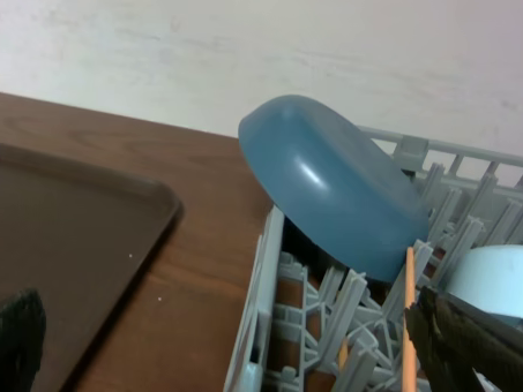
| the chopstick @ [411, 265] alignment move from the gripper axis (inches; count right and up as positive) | (5.3, -3.7) |
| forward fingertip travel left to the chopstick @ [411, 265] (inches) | 5.7 |
